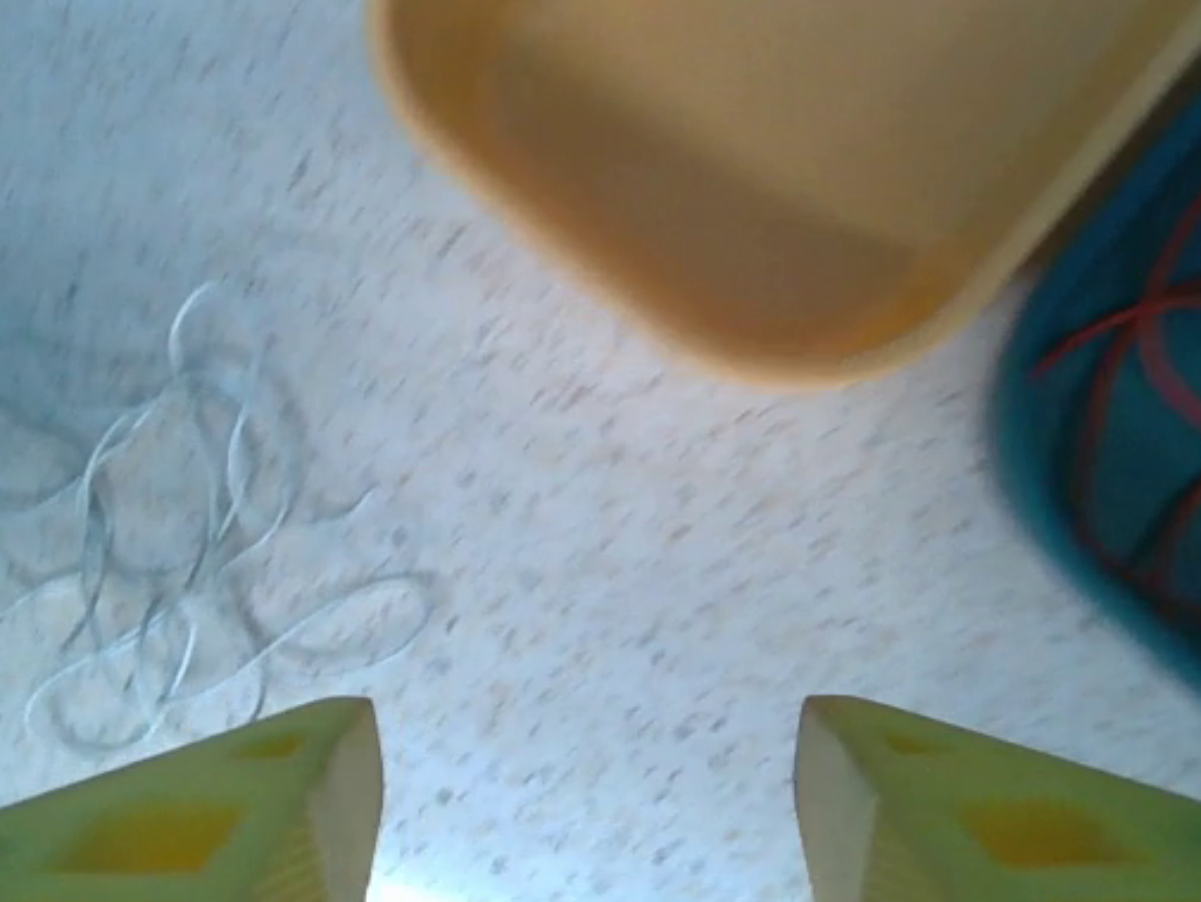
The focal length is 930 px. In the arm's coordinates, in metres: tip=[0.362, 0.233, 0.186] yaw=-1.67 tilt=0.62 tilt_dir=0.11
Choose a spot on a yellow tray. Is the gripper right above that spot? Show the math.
Yellow tray: at (790, 74)
Spot straight below the gripper: (675, 613)
Gap right in the image ≈ 0.037 m
Gap up in the image ≈ 0.150 m
Image right, in the arm's axes = (cos(yaw), sin(yaw)) = (cos(-1.67), sin(-1.67)) = (-0.099, -0.995)
Image up, in the arm's axes = (-sin(yaw), cos(yaw)) = (0.995, -0.099)
Move = gap right × image right + gap up × image up = 0.037 × (-0.099, -0.995) + 0.150 × (0.995, -0.099) = (0.146, -0.052) m
New position = tip + move = (0.362, 0.233) + (0.146, -0.052) = (0.508, 0.181) m
Length of the move = √(0.146² + (-0.052)²) = 0.155 m
Lined up (within 0.02 m)? 0.155 ≥ 0.02, so no
